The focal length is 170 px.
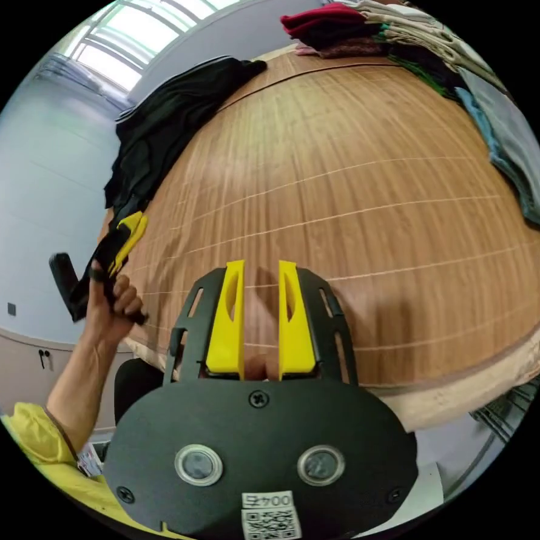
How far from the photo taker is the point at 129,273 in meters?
0.474

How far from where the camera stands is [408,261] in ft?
0.439

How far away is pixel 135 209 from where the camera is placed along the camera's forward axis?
1.800 feet

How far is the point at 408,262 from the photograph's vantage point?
13.4 centimetres
